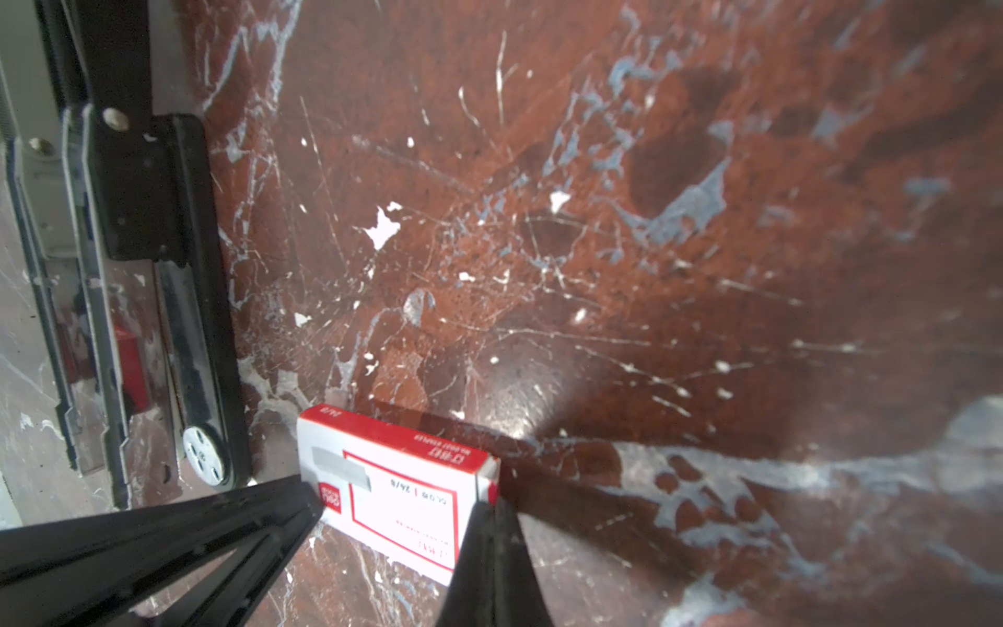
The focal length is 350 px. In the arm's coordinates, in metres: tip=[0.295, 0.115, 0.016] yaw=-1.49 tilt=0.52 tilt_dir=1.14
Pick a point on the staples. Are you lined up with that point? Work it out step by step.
Staples: at (401, 489)
Spot straight below the gripper: (500, 493)
Gap right in the image ≈ -0.027 m
Gap up in the image ≈ 0.000 m
Image right, in the arm's axes = (cos(yaw), sin(yaw)) = (cos(-1.49), sin(-1.49)) = (0.081, -0.997)
Image up, in the arm's axes = (-sin(yaw), cos(yaw)) = (0.997, 0.081)
Move = gap right × image right + gap up × image up = -0.027 × (0.081, -0.997) + 0.000 × (0.997, 0.081) = (-0.002, 0.027) m
New position = tip + move = (0.295, 0.115) + (-0.002, 0.027) = (0.293, 0.142) m
Distance to move = √((-0.002)² + 0.027²) = 0.027 m
Lined up (within 0.02 m)? 0.027 ≥ 0.02, so no
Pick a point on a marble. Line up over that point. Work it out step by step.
Marble: at (760, 272)
Spot straight below the gripper: (500, 493)
Gap right in the image ≈ 0.053 m
Gap up in the image ≈ 0.063 m
Image right, in the arm's axes = (cos(yaw), sin(yaw)) = (cos(-1.49), sin(-1.49)) = (0.081, -0.997)
Image up, in the arm's axes = (-sin(yaw), cos(yaw)) = (0.997, 0.081)
Move = gap right × image right + gap up × image up = 0.053 × (0.081, -0.997) + 0.063 × (0.997, 0.081) = (0.067, -0.048) m
New position = tip + move = (0.295, 0.115) + (0.067, -0.048) = (0.362, 0.067) m
Distance to move = √(0.067² + (-0.048)²) = 0.082 m
Already lined up (within 0.02 m)? 0.082 ≥ 0.02, so no
